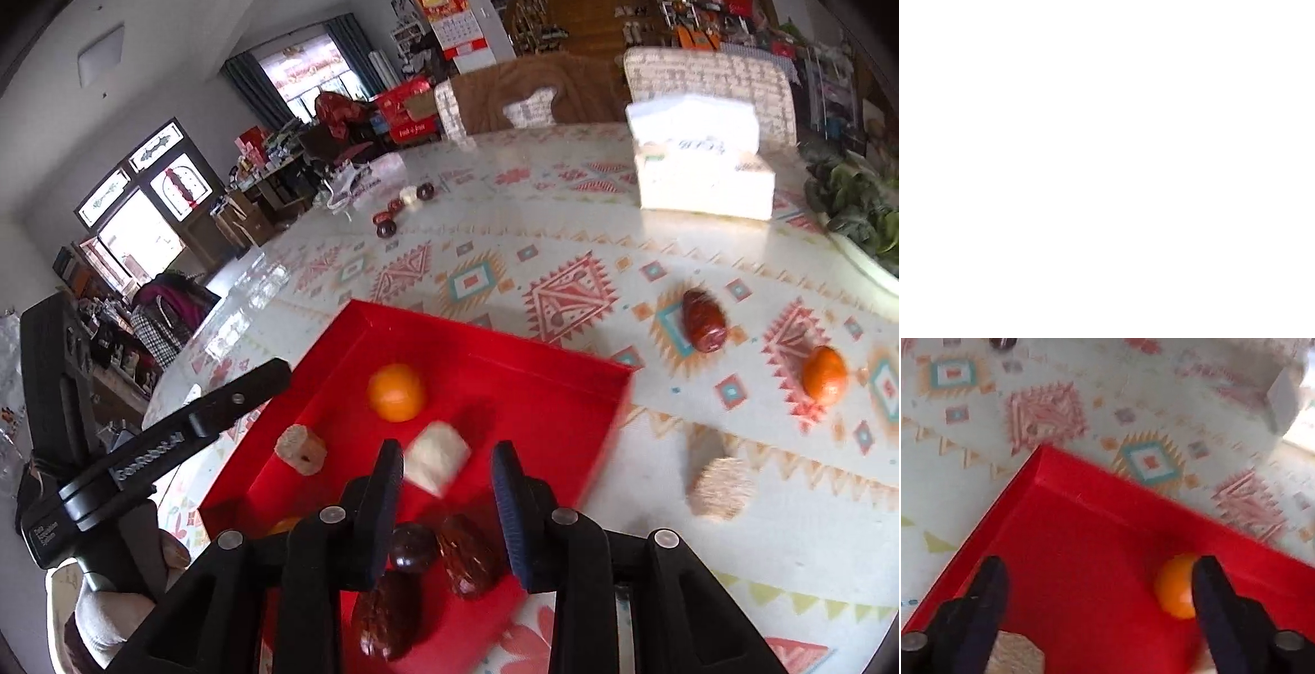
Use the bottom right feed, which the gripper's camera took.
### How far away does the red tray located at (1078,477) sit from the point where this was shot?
24.4 cm

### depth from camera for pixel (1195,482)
31.2 cm

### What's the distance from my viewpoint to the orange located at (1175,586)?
21.0 cm

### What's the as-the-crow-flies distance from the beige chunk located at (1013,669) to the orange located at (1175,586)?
9.7 cm

